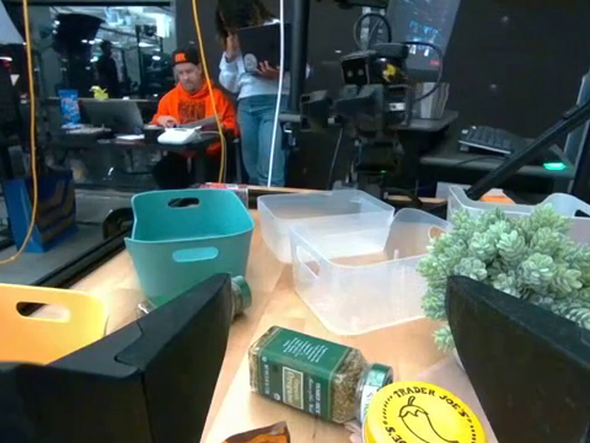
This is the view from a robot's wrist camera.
Between the point at (520,73) and the green jar at (302,368), what's the distance, in centimeters? 334.6
Which sits in front relative to the camera, the green jar at (302,368) or the point at (218,97)? green jar at (302,368)
Estimate, in the real 3D scene, the distance from the point at (405,302) to the point at (280,304). (Unit: centimeters) 13.8
